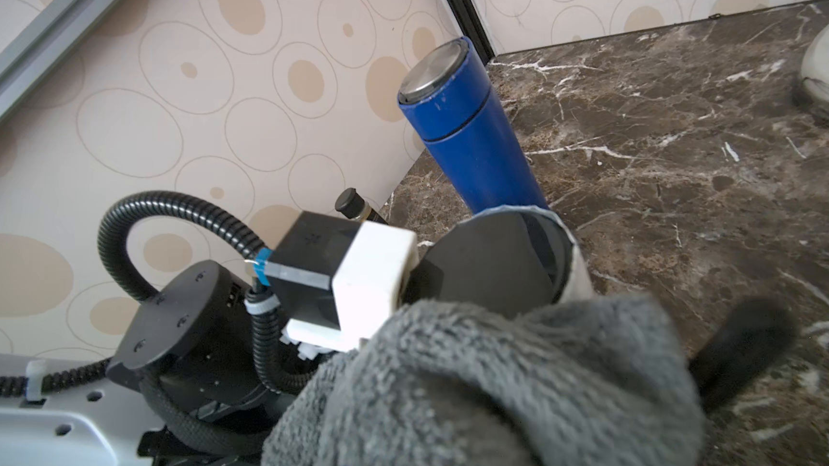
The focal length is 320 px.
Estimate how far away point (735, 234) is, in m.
0.27
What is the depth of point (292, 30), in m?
0.51
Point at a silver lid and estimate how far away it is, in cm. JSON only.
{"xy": [436, 66], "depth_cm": 21.5}
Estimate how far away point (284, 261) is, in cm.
10.8
